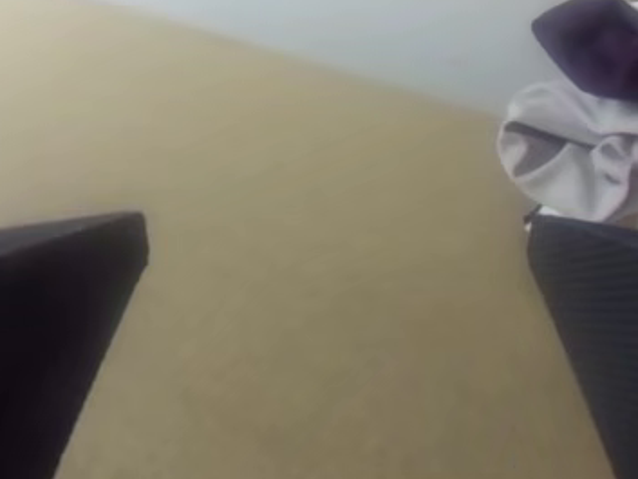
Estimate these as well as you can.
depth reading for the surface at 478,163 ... 464mm.
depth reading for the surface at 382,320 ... 307mm.
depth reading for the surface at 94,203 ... 345mm.
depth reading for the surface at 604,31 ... 266mm.
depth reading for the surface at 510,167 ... 330mm.
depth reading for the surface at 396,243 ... 363mm.
